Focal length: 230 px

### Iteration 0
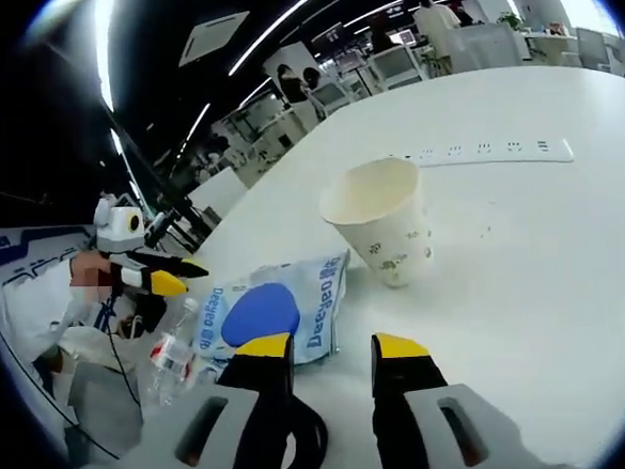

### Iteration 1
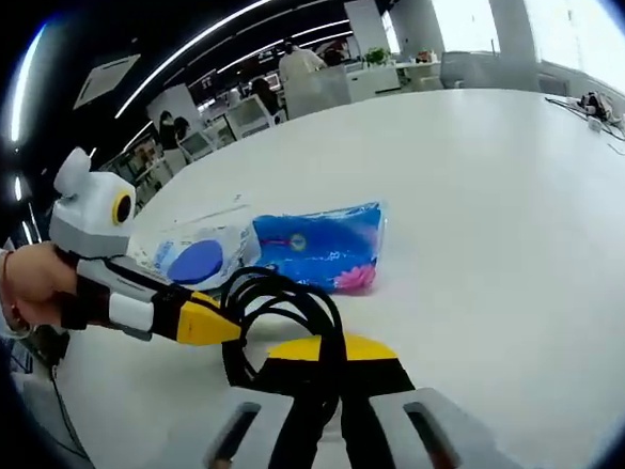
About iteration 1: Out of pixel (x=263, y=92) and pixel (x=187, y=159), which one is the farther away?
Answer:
Pixel (x=187, y=159).
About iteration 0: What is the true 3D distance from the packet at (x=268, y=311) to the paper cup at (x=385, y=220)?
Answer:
15.1 cm.
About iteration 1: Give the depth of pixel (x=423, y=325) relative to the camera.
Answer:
13.7 cm.
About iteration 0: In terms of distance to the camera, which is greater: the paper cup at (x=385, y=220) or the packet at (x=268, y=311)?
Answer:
The packet.
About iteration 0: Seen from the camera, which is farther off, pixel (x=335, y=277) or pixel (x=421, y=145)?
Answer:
Pixel (x=421, y=145).
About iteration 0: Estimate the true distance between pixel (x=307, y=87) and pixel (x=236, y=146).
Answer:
281.3 cm.
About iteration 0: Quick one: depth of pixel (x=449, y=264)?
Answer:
15.1 cm.
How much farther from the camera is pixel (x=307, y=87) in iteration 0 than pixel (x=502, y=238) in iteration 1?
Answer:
224.4 cm.
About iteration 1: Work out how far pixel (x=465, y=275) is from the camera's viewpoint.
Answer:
14.9 cm.
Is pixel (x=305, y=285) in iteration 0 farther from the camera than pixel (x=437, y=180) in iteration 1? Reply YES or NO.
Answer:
NO.
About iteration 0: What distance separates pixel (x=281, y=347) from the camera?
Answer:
8.9 cm.
